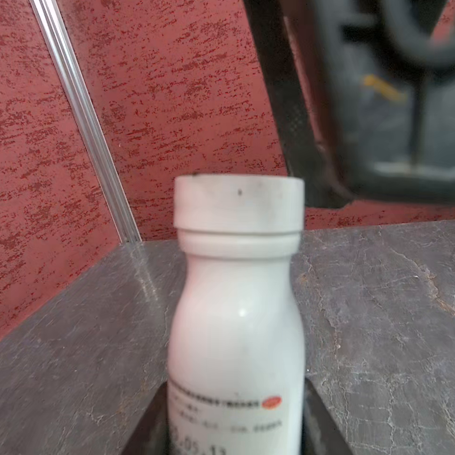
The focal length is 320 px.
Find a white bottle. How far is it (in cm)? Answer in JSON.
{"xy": [238, 327], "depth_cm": 6.7}
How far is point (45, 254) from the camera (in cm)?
59.7
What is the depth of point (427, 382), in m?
0.27
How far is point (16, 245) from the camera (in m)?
0.55
